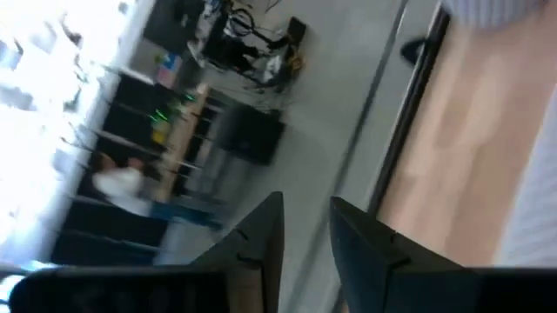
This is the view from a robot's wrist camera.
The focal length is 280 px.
1. If you stretched a string from the spot at pixel (213,77) straight to the spot at pixel (197,99), how long would it be? I need it in m. Roughly is fine.
1.0
2. I need to know which is nearer the camera, the spot at pixel (197,99) or the spot at pixel (213,77).
spot at pixel (197,99)
3. From the camera's point of view, which is nearer: the spot at pixel (541,188) or the spot at pixel (36,158)?
spot at pixel (541,188)
4. What distance separates the spot at pixel (118,31) from the camera? I need it in m. Roughly is fine.
3.1
5. distance camera the spot at pixel (61,100)
I need it in m. Roughly is fine.
3.0
6. Would you say the spot at pixel (213,215) lies more than 1.5 metres from where the camera is? Return a boolean.
true
7. Roughly how far is the spot at pixel (213,215) from the spot at pixel (118,31) in the actual scene? I need it in m. Roughly is fine.
2.3
